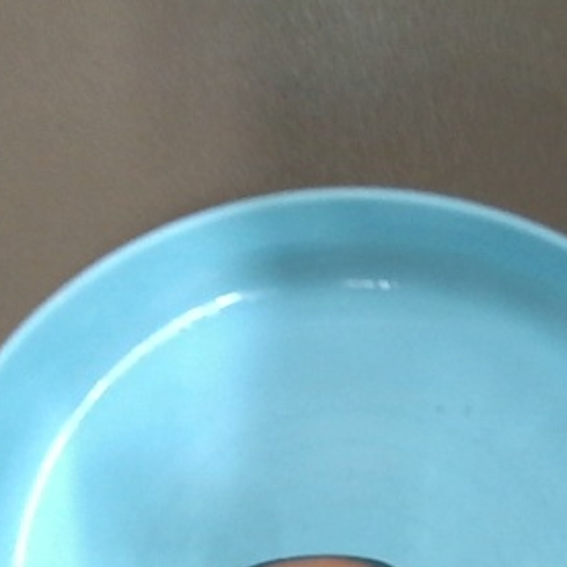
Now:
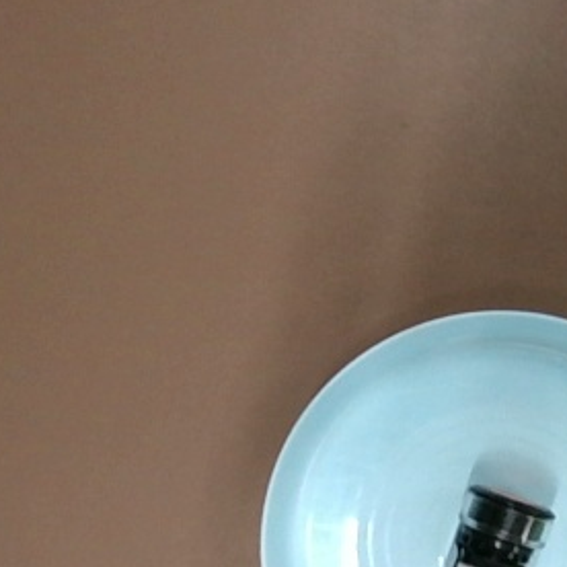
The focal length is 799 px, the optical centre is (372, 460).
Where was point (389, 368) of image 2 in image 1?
[65, 380]
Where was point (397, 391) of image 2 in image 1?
[96, 416]
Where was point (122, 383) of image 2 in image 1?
out of view
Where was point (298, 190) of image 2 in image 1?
out of view
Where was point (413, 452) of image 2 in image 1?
[164, 518]
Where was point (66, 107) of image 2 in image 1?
out of view
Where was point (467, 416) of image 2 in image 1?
[238, 425]
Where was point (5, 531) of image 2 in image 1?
out of view
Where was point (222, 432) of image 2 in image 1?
out of view
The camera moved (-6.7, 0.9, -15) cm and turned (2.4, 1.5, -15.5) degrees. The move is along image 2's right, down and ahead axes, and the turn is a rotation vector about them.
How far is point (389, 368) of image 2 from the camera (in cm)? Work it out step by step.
In image 1: (65, 380)
Lens distortion: small
With the camera's turn undone = (65, 380) rotated by (-2.4, -1.5, 15.5) degrees = (71, 330)
Shift in x = 71 − 389 = -318 px
Pixels from centre = 71 − 372 = -301 px
Depth = (focal length × move right − pixels from centre × move ahead) ÷ shift = (799 × (-6.7) − (-301) × (-15)) ÷ (-318) = (-5353.3 − 4515) ÷ (-318) = -9868.3 ÷ (-318) = 31.0 cm
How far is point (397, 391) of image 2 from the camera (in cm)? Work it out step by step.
In image 1: (96, 416)
Lens distortion: small
With the camera's turn undone = (96, 416) rotated by (-2.4, -1.5, 15.5) degrees = (91, 374)
Shift in x = 91 − 397 = -306 px
Pixels from centre = 91 − 372 = -281 px
Depth = (focal length × move right − pixels from centre × move ahead) ÷ shift = (799 × (-6.7) − (-281) × (-15)) ÷ (-306) = (-5353.3 − 4215) ÷ (-306) = -9568.3 ÷ (-306) = 31.3 cm
